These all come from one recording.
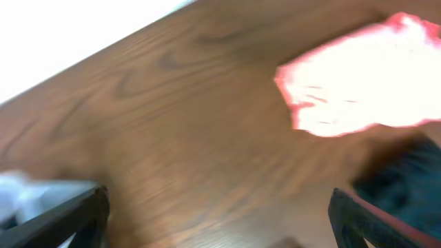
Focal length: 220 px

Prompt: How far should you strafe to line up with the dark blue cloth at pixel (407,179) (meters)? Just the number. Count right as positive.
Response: 0.234

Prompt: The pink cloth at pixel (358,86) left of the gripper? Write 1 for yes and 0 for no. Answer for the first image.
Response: 0

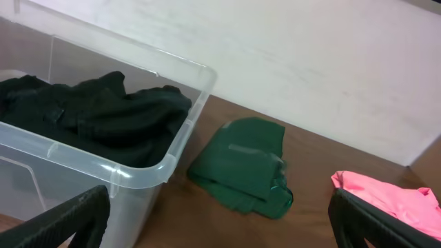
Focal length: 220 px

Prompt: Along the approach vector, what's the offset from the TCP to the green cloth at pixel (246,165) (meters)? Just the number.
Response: 0.213

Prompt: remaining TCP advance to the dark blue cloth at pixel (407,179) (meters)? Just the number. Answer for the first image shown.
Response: 0.151

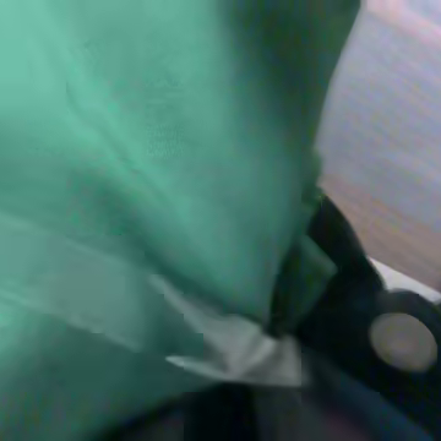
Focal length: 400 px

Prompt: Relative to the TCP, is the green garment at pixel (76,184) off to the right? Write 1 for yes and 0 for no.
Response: 0

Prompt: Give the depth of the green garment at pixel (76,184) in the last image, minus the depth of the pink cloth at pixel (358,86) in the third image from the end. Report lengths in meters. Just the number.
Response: -0.120

